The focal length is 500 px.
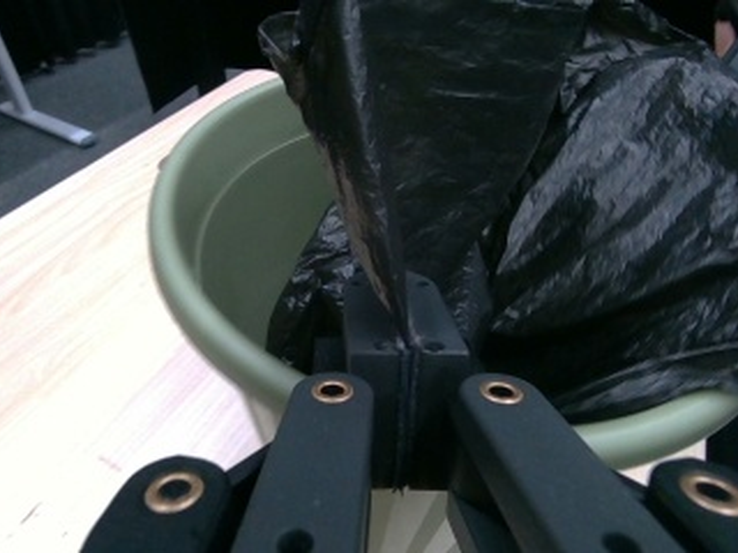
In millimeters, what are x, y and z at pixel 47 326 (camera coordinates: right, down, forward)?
(-246, 38, 368)

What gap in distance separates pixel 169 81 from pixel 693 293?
1.742 meters

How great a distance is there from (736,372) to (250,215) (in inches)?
7.74

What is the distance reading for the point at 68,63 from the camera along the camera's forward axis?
7.267 feet

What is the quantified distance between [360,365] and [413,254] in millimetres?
72

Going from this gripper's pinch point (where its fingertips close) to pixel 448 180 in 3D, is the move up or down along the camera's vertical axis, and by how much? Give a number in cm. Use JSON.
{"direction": "up", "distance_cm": 3.4}

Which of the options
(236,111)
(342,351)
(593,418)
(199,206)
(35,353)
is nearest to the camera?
(342,351)

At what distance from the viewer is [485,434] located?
0.064 m

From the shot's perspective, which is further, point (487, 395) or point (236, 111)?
point (236, 111)

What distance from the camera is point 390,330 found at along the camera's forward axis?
0.087 meters

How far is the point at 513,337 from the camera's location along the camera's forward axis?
0.478ft

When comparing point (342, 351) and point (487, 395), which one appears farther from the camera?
point (342, 351)

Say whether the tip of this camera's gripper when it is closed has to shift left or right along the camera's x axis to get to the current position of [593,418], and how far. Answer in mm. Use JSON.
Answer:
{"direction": "right", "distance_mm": 51}

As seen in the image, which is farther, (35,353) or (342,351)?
(35,353)

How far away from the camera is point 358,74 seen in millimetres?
84

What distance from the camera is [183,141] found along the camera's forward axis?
0.196m

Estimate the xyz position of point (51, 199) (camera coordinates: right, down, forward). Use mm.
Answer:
(-314, -77, 477)

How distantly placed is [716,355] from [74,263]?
44.5 centimetres

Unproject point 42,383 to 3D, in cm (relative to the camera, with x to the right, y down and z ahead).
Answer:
(-22.6, 7.4, 33.3)

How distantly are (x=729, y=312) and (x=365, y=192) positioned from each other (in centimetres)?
11.0

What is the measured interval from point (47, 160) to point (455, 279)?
1.943m

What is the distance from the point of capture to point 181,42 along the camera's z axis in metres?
1.539

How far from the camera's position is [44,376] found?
337 millimetres

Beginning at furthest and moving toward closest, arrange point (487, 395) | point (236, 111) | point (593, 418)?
point (236, 111)
point (593, 418)
point (487, 395)

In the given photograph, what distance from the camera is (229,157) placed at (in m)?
0.223

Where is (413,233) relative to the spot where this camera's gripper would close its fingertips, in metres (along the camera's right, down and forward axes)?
(0.010, -0.020, 0.031)

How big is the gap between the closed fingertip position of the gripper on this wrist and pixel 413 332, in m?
0.029
